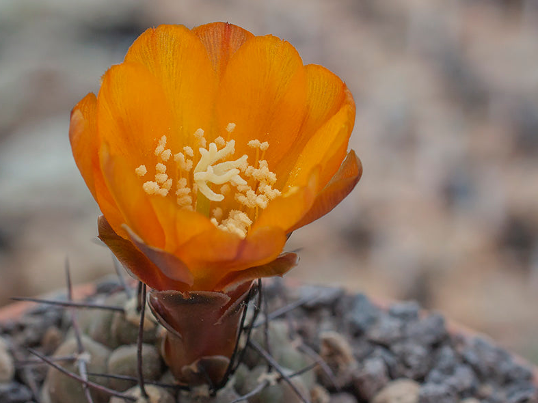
Depth-wise, which is further back, the orange petal at (131, 143) or the point at (505, 384)? Use a full sentence.
Answer:
Of the orange petal at (131, 143) and the point at (505, 384), the more distant from the viewpoint is the point at (505, 384).
Depth-wise, which is further back, the point at (405, 380) or the point at (169, 162)? Use a full sentence.
Answer:
Of the point at (405, 380) and the point at (169, 162), the more distant from the viewpoint is the point at (405, 380).
What's the range from the camera to the point at (92, 391)? Use mm. Use a full sentence.
Answer:
Measured from the camera, the point at (92, 391) is 141 mm away.
Quick check: how far is the orange petal at (131, 143) from the point at (92, 391)? Use mm. Use a full sentence.
Answer:
From the orange petal at (131, 143) to the point at (92, 391) it is 32 mm.
